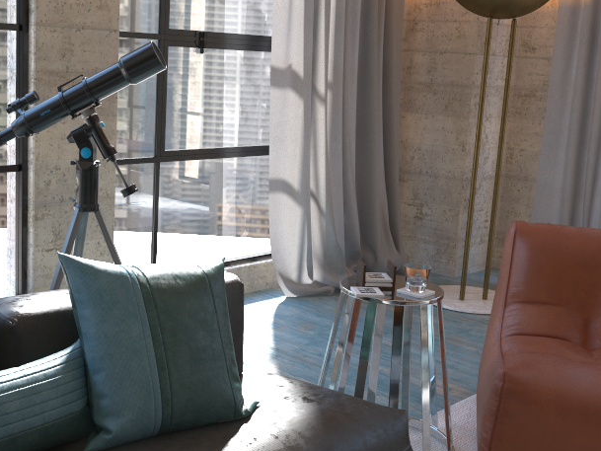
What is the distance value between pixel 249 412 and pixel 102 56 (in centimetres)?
225

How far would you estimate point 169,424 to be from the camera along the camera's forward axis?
224cm

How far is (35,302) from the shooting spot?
7.70 ft

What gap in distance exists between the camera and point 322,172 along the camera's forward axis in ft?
16.4

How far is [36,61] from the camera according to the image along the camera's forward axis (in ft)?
12.5

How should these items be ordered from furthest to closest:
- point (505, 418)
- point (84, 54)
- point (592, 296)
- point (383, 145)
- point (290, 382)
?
point (383, 145) → point (84, 54) → point (592, 296) → point (505, 418) → point (290, 382)

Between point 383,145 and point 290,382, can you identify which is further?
point 383,145

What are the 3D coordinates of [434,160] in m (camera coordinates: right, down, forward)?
(0.88, -0.43, 5.82)

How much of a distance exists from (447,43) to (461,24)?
15cm

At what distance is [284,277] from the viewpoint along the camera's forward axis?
5.10 m

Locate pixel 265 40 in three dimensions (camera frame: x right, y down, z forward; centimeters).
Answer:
(-20, -105, 495)

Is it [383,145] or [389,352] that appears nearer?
[389,352]

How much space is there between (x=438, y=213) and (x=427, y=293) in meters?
2.94

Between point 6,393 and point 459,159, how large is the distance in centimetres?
412

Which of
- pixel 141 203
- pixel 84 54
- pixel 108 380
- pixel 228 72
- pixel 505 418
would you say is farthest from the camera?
pixel 228 72

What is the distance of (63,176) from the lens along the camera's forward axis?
402cm

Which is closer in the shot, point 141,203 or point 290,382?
point 290,382

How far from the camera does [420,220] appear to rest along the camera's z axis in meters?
5.94

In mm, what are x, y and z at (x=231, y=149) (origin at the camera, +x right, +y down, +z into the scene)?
(-388, -427, 4896)

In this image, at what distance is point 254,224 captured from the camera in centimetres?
516

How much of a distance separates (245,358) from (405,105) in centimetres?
257

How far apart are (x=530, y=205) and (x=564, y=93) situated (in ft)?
2.67

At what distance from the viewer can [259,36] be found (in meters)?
4.90
